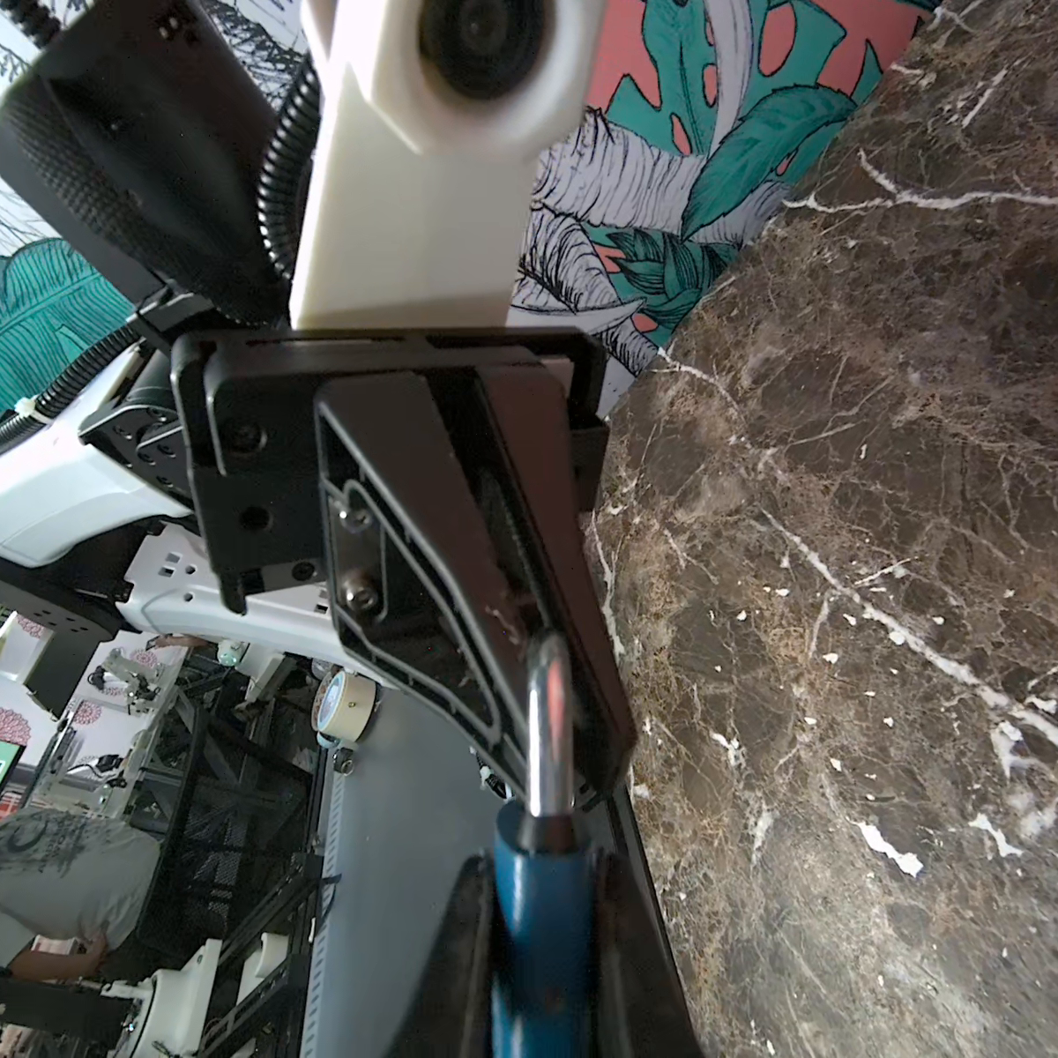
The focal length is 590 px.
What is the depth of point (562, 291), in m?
0.63
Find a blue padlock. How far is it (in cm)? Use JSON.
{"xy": [541, 924], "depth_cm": 7.2}
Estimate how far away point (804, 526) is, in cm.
38.5
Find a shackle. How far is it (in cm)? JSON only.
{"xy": [547, 725], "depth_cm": 8.4}
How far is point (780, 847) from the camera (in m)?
0.32
